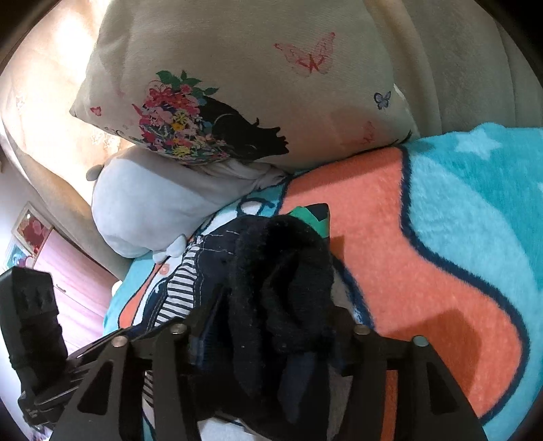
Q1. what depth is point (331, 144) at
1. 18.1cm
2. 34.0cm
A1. 1.

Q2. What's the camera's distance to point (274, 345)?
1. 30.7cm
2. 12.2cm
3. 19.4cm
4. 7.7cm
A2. 4.

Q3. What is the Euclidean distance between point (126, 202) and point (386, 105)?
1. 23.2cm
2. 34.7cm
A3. 2.

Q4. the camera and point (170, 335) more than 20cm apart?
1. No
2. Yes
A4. 1.

